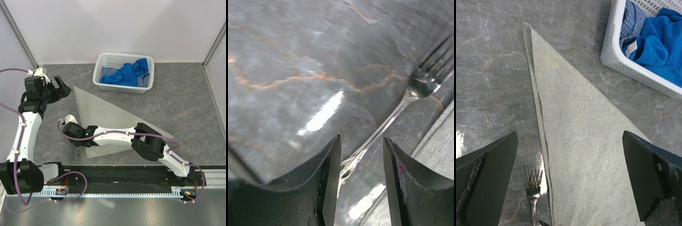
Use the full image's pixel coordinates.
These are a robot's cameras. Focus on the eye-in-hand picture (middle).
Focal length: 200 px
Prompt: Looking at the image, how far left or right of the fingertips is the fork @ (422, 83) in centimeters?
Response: Right 5.4 cm.

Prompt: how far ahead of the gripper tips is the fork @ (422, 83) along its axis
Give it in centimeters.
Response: 5.6 cm.

